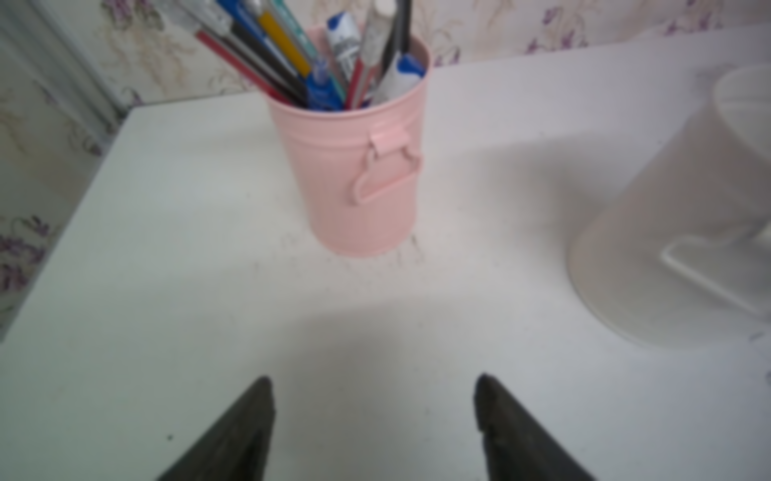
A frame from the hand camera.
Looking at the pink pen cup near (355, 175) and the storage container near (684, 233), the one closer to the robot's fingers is the pink pen cup.
